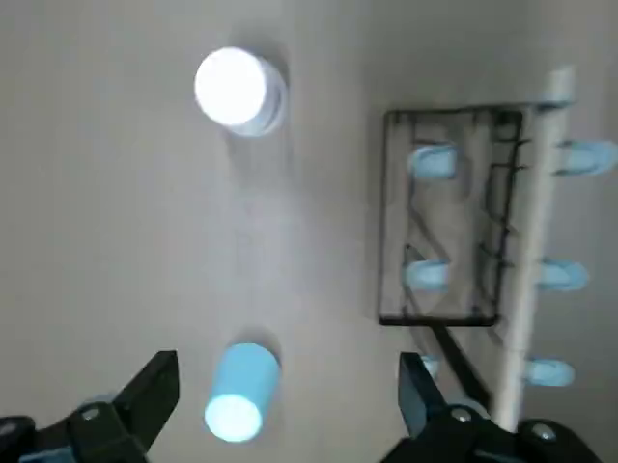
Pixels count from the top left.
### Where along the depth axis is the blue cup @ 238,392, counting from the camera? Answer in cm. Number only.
36.7

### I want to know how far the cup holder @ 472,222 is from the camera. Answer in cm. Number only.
39.4

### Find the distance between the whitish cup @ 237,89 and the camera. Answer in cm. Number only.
29.3

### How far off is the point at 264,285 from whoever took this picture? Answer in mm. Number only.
419

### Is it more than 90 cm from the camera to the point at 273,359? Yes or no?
No

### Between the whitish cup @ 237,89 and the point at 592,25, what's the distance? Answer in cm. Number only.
33.4

